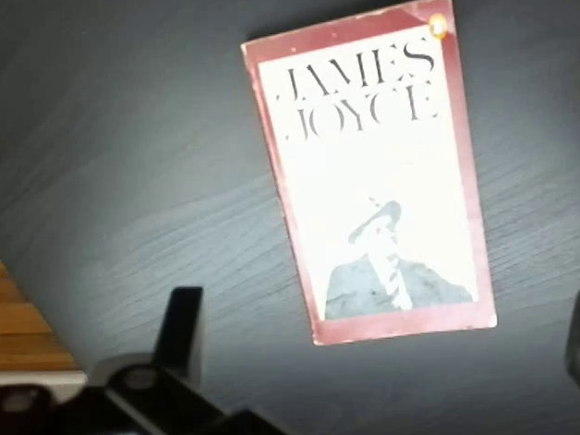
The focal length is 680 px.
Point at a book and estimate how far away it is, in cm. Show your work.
Pixel: (371, 176)
Edges: (346, 17), (391, 336)
Apparent span = sqrt((391 - 346)**2 + (336 - 17)**2) = 322 px
True span ~ 19.2 cm
Distance = focal length * true span / apparent span = 680 * 19.2 / 322 = 40.5 cm
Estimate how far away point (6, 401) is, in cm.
10.5
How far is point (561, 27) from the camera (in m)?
0.339
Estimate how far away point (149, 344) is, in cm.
44.9
